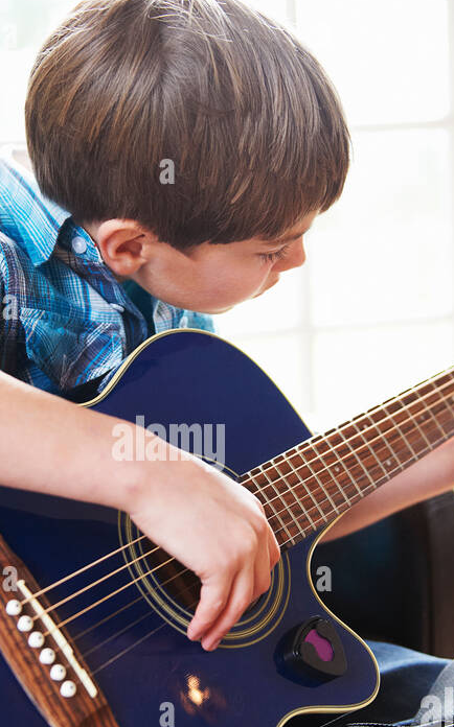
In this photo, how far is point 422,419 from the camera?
104 cm

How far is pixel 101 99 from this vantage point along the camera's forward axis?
907 mm

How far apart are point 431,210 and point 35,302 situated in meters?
1.57

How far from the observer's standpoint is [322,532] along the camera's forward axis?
3.06ft

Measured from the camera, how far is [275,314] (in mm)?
2218

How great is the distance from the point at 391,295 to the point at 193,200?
148 cm

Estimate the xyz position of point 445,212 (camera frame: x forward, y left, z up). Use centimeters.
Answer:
(230, -47, 32)

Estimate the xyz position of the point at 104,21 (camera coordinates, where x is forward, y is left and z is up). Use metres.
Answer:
(0.94, 0.11, 0.30)

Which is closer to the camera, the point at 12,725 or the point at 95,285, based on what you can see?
the point at 12,725

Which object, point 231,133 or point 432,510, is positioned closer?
point 231,133

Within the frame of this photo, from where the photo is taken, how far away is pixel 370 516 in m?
1.12

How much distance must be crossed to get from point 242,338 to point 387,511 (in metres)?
1.07

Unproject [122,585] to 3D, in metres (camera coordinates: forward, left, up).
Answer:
(0.77, 0.08, -0.17)

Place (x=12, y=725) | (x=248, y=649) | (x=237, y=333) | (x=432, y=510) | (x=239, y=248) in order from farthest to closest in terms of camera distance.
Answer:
(x=237, y=333)
(x=432, y=510)
(x=239, y=248)
(x=248, y=649)
(x=12, y=725)

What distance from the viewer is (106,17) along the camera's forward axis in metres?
0.94

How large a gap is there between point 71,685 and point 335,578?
0.63 m

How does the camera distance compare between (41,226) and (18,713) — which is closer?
(18,713)

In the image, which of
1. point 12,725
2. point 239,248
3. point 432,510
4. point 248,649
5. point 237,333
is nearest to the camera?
point 12,725

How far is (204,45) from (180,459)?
1.20ft

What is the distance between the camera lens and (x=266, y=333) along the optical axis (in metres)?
2.19

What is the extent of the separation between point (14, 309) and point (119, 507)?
0.23 metres

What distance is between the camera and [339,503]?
36.9 inches

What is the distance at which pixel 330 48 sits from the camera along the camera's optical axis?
7.24 feet
